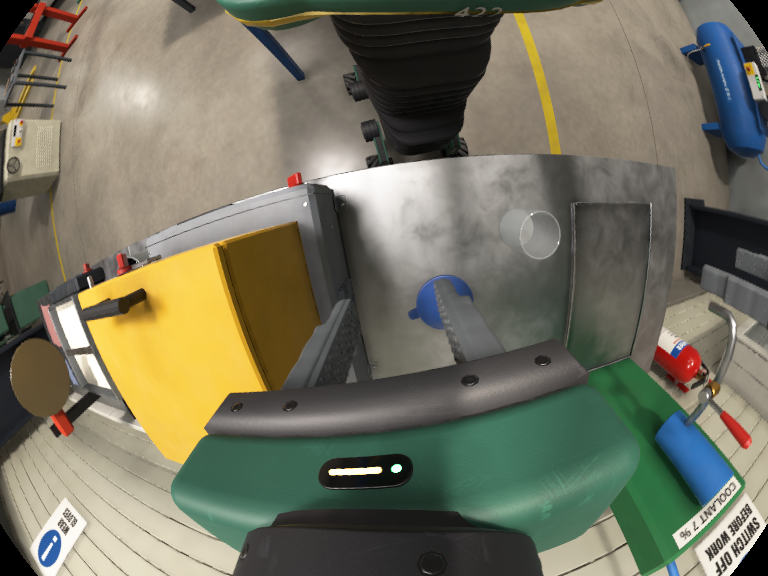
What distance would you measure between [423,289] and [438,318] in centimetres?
6.5

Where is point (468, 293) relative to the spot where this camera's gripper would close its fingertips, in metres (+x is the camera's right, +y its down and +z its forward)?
(0.154, -0.001, 0.319)

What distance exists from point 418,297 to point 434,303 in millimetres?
43

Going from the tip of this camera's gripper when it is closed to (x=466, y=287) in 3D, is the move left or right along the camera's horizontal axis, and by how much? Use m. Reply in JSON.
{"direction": "right", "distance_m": 0.150}

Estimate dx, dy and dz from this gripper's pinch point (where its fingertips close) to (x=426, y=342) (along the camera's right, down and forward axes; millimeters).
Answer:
(82, 103, 376)

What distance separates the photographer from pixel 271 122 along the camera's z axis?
1.169 meters

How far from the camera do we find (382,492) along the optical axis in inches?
1.54

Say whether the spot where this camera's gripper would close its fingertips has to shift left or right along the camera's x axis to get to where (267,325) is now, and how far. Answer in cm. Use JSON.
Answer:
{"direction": "left", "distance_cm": 12.3}

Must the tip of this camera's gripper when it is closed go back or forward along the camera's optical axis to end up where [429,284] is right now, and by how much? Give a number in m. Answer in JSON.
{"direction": "forward", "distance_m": 0.323}

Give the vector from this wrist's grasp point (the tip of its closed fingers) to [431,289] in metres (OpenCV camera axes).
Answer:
(0.081, -0.009, 0.316)

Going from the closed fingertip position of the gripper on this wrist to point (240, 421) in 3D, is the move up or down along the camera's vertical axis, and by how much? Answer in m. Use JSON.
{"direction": "down", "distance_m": 0.027}

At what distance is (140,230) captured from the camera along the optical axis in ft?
4.535

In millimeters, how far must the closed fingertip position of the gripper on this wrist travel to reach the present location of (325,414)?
125

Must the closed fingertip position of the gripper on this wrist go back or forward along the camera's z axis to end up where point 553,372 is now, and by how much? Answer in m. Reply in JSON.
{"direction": "back", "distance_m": 0.129}

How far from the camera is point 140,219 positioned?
1356mm

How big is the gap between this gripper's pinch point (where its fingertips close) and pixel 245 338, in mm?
132

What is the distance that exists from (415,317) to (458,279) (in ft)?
0.377

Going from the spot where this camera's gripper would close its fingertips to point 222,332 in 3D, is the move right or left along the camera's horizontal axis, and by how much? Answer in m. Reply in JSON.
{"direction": "left", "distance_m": 0.148}

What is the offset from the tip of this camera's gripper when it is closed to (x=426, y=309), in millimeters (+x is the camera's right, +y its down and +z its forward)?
(72, 28, 320)

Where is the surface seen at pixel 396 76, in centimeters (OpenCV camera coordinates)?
(2.5, -42.1, 42.6)
